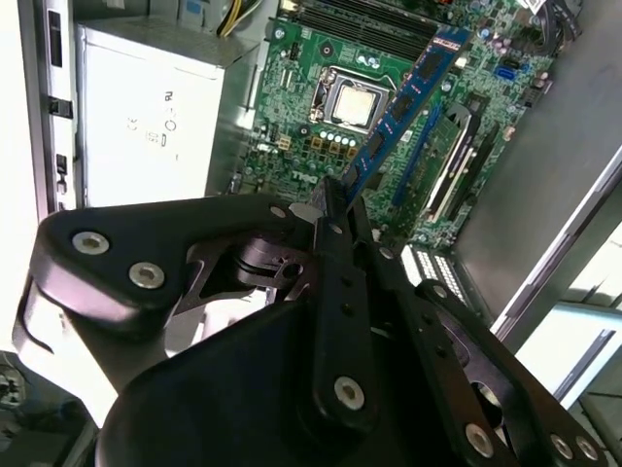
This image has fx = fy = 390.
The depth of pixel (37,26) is 192 mm.
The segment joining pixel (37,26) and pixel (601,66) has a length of 365 mm.
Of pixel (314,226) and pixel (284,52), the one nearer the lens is pixel (314,226).
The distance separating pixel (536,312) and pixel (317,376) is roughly 271 mm.
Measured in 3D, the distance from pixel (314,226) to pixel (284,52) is 257 mm.
